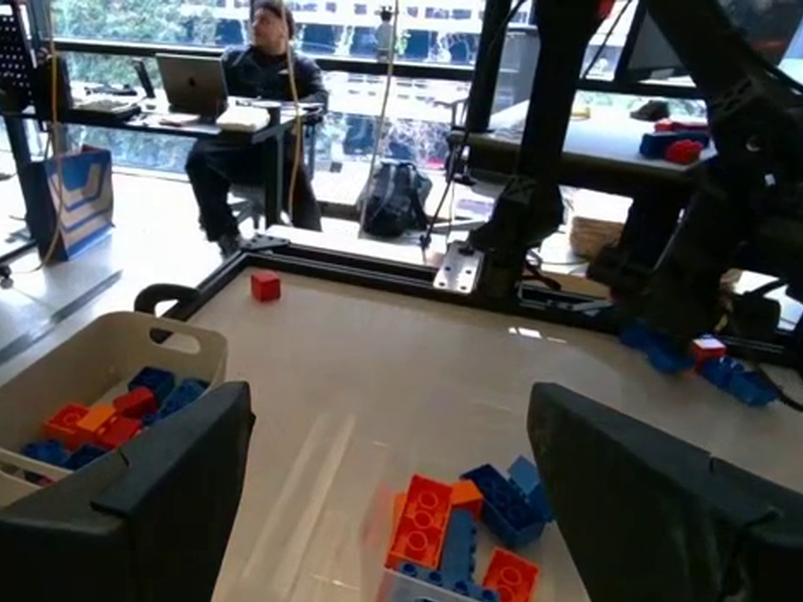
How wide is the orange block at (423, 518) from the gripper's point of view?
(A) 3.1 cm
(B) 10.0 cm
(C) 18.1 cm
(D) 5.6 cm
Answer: A
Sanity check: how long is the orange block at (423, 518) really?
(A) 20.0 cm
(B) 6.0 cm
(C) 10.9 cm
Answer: B
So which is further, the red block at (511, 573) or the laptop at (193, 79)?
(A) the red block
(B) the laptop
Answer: B
